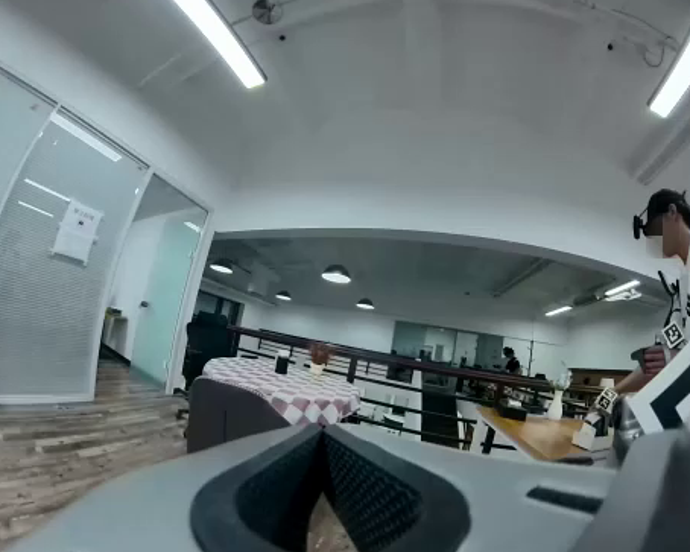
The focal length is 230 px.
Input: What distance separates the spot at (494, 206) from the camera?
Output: 2.00 meters
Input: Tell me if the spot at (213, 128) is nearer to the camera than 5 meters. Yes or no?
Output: Yes
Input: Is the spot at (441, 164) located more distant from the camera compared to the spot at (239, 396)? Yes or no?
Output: Yes
